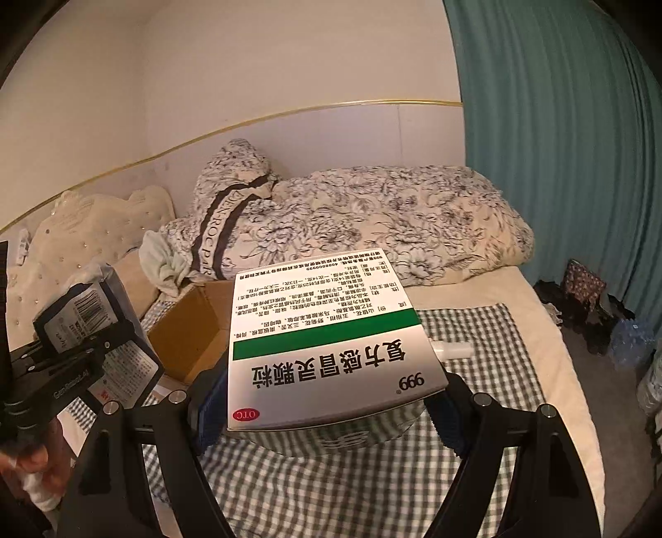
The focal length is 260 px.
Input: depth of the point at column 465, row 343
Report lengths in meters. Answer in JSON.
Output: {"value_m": 0.44}
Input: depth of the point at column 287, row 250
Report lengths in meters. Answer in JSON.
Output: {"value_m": 0.69}
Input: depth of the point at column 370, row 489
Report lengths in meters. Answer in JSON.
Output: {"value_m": 0.27}
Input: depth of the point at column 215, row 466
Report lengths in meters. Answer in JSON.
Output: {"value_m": 0.30}
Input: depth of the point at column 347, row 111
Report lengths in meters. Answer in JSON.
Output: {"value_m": 1.09}
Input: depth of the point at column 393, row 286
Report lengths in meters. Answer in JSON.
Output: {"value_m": 0.11}
